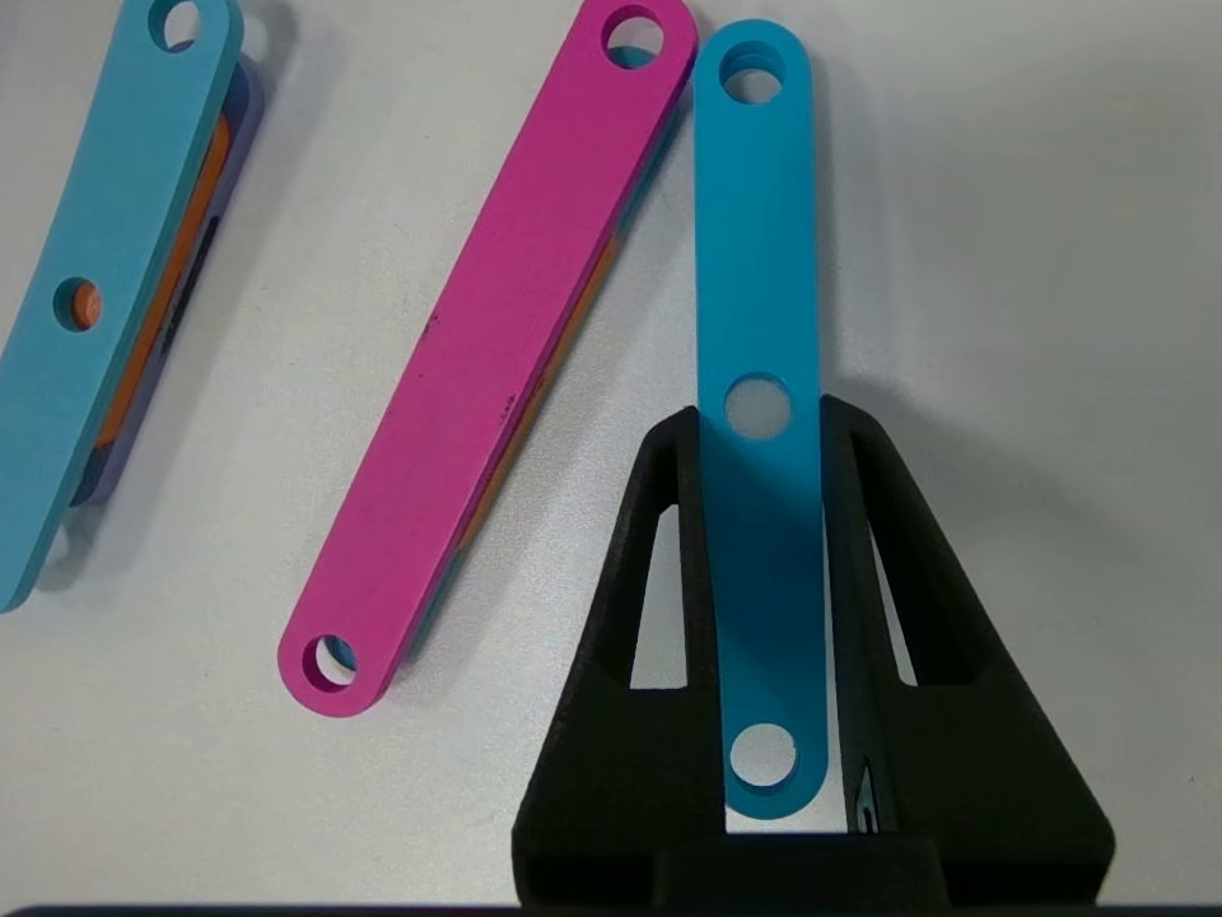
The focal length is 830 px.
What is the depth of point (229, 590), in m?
0.151
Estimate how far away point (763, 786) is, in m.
0.127
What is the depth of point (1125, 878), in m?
0.130
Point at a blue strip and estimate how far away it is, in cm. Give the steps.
Location: (760, 383)
Edges: (701, 420), (817, 418)
Size in the image = sqrt((817 - 701)**2 + (420 - 418)**2) = 116 px
Physical size ~ 1.7 cm
Distance = focal length * physical size / size in the image = 830 * 1.7 / 116 = 12.2 cm
